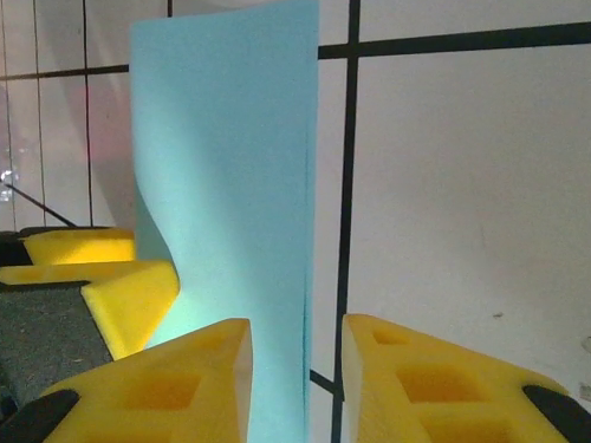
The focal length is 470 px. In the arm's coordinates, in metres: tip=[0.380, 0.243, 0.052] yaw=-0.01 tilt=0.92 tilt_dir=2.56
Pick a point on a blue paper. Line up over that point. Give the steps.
Blue paper: pixel (226, 82)
Where the gripper would land: (407, 299)
Offset right in the image ≈ -0.073 m
Offset up in the image ≈ 0.065 m
Image right, in the arm's axes = (cos(yaw), sin(yaw)) = (cos(-0.01), sin(-0.01)) = (1.000, -0.010)
Image up, in the arm's axes = (-sin(yaw), cos(yaw)) = (0.010, 1.000)
Move = offset right × image right + offset up × image up = -0.073 × (1.000, -0.010) + 0.065 × (0.010, 1.000) = (-0.072, 0.066) m
New position = tip + move = (0.380, 0.243) + (-0.072, 0.066) = (0.308, 0.309) m
Distance to move = √((-0.072)² + 0.066²) = 0.098 m
Lined up before the move (within 0.02 m)? 0.098 ≥ 0.02, so no
